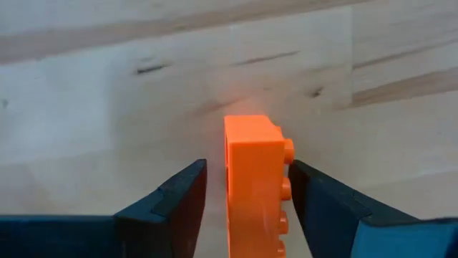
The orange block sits 28 mm from the gripper's fingertips.
